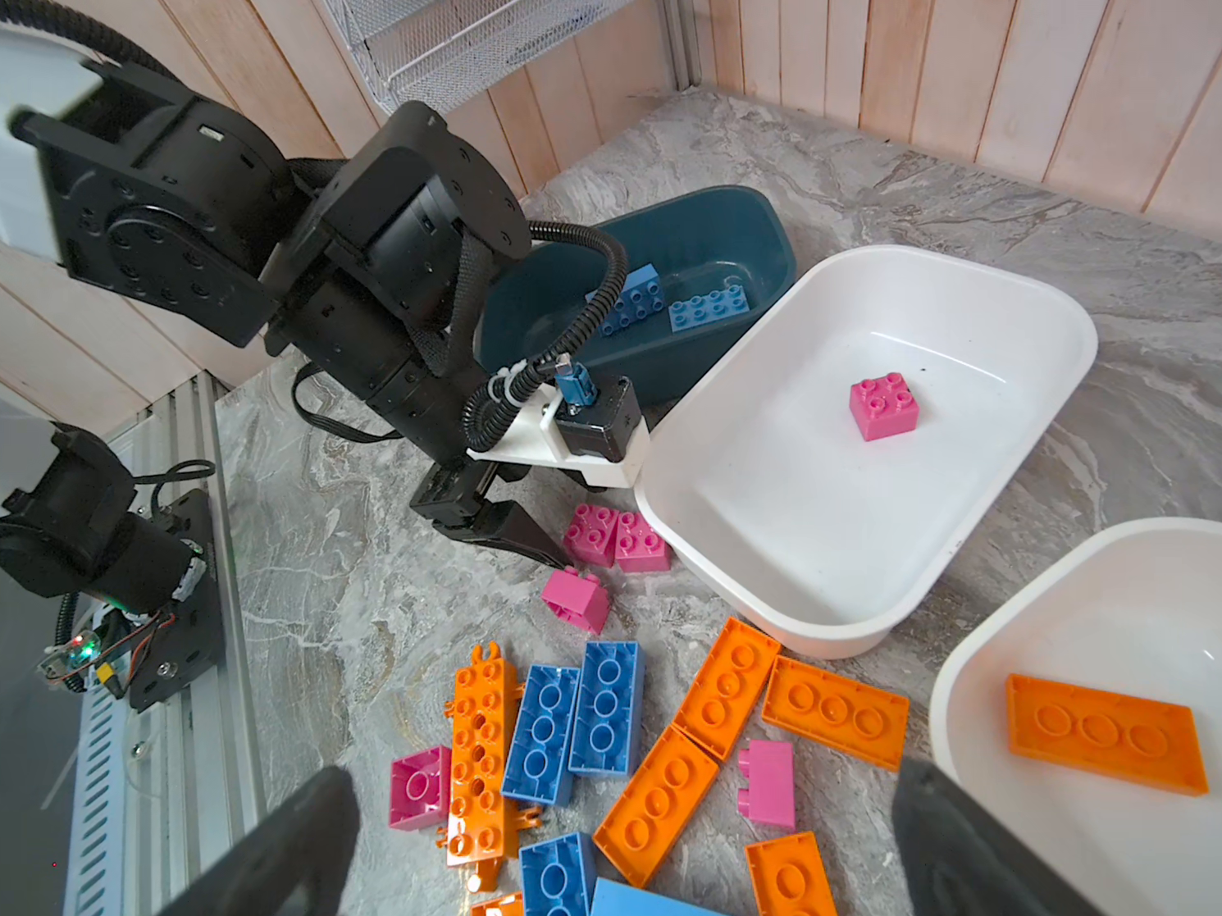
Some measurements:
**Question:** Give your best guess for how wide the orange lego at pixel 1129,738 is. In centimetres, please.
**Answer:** 3.4

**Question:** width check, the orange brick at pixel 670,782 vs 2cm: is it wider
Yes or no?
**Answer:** yes

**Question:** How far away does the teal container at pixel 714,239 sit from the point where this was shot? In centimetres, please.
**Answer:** 48.0

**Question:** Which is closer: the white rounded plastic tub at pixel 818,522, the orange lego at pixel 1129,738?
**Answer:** orange lego

